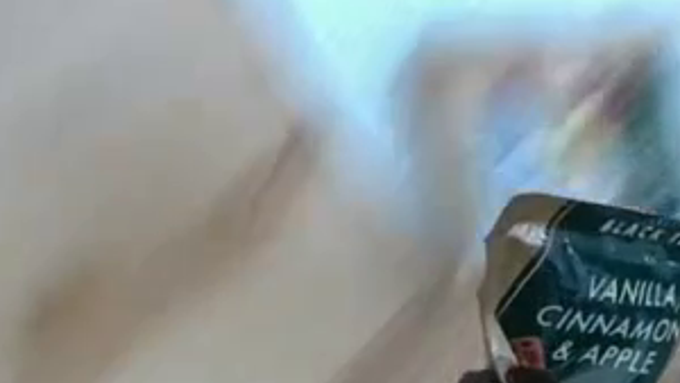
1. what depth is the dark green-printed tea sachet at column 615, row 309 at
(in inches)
The depth is 4.5 inches.
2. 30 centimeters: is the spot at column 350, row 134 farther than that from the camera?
Nope
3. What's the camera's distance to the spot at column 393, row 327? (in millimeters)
162 millimeters, roughly.
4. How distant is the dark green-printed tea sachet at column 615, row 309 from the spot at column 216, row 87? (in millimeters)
approx 85 millimeters
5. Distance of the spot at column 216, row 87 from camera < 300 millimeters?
Yep
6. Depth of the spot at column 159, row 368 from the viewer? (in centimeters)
Somewhere near 14.7 centimeters.
